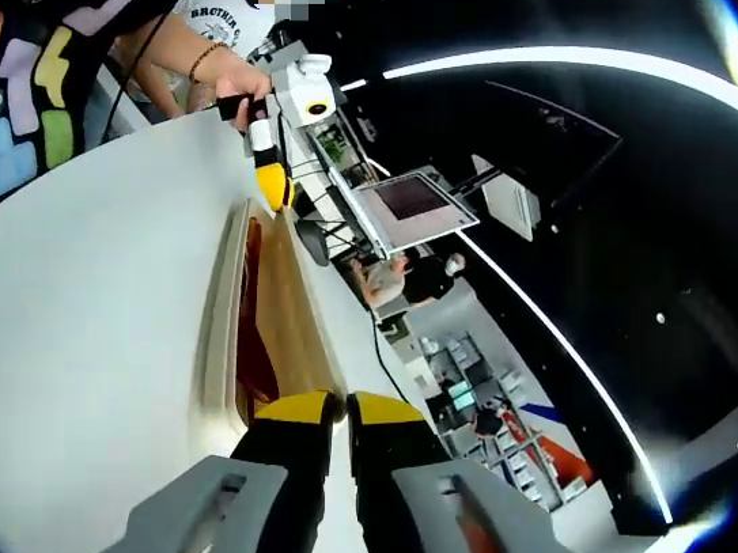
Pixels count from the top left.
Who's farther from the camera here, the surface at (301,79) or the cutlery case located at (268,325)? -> surface at (301,79)
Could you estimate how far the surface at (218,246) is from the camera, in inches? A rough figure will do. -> 8
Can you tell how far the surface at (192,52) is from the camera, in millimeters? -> 212
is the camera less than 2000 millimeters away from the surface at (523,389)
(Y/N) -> N.
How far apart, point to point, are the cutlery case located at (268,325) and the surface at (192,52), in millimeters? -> 330
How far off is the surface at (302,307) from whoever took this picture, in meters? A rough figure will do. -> 0.17
